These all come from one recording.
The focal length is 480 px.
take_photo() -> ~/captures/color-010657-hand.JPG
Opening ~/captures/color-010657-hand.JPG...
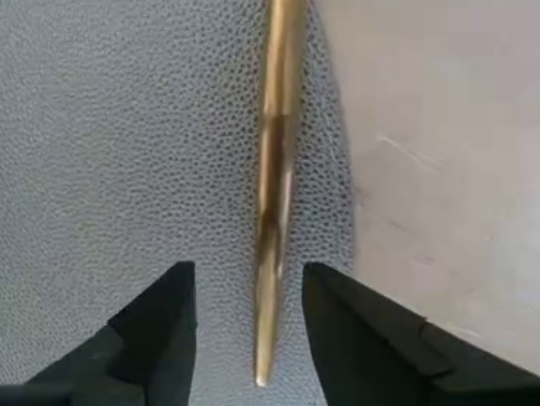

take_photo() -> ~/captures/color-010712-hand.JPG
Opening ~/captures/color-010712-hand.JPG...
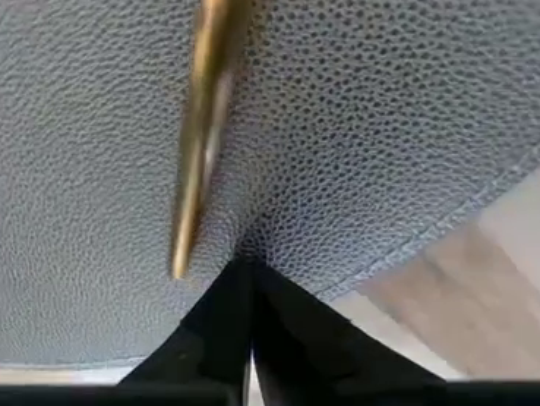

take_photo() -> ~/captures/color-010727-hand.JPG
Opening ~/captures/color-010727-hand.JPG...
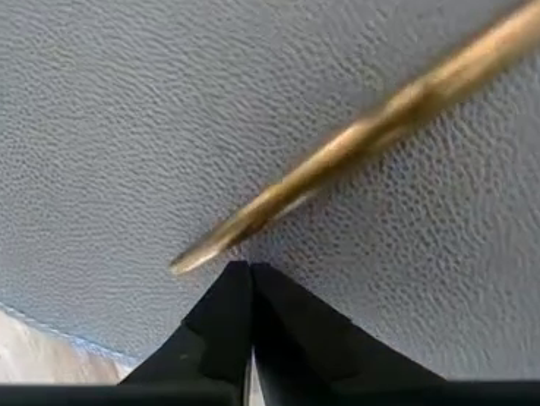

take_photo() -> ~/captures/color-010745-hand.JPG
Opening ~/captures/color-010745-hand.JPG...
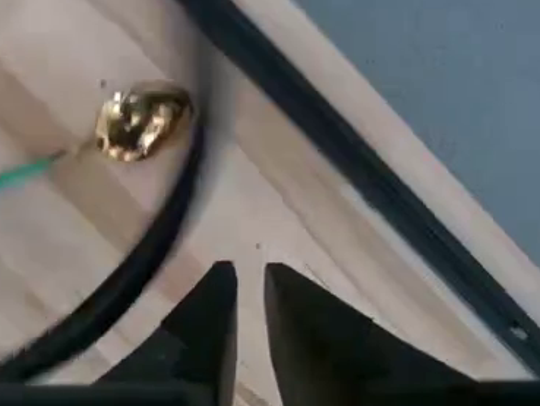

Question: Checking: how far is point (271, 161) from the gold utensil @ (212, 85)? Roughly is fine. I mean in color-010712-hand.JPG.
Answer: 2 centimeters.

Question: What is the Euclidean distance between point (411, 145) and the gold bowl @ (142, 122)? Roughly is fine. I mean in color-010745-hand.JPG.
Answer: 15 centimeters.

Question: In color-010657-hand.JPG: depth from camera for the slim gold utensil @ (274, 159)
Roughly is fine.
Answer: 11 centimeters.

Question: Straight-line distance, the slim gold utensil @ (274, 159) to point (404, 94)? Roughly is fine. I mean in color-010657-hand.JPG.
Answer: 3 centimeters.

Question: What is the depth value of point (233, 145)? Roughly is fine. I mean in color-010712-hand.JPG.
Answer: 10 centimeters.

